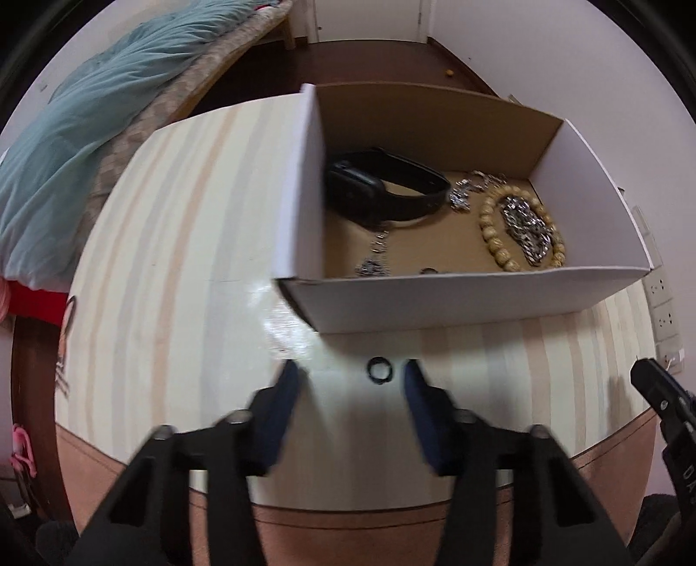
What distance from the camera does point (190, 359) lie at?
5.21 inches

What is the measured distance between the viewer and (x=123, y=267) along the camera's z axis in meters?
0.157

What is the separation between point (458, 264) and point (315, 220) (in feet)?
0.281

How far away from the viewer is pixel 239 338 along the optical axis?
13.6 cm

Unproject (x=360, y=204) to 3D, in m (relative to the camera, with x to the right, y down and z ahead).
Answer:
(0.006, -0.051, 0.143)

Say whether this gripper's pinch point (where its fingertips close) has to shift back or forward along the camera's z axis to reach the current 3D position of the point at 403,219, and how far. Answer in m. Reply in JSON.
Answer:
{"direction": "forward", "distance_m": 0.019}

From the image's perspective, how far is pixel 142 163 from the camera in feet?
0.676

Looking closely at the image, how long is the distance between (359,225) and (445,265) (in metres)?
0.056

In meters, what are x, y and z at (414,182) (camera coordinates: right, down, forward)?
(0.042, -0.074, 0.161)

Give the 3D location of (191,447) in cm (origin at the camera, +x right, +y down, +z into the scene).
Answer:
(-5.0, 4.7, 6.3)

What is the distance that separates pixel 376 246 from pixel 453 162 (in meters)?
0.090

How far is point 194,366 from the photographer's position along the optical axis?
0.429ft

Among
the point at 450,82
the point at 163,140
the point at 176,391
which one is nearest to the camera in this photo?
the point at 176,391

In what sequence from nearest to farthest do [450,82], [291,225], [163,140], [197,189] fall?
[291,225] < [197,189] < [163,140] < [450,82]

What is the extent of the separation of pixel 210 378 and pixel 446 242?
0.157 meters

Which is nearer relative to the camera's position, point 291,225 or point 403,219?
point 291,225

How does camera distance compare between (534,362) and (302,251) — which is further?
(534,362)

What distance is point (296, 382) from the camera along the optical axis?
0.384 ft

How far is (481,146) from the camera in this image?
0.486 ft

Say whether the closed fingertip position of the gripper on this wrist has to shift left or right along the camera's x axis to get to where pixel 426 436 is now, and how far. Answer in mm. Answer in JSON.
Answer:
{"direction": "right", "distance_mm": 26}

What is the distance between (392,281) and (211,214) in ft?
0.518

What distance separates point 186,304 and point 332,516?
5.81 inches

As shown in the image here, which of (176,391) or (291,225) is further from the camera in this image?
(176,391)

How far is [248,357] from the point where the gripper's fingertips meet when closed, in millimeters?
54

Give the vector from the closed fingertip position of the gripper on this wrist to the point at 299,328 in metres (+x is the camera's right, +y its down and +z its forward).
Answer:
(-0.026, -0.018, 0.007)

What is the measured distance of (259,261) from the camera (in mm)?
152

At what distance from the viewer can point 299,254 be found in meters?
0.082
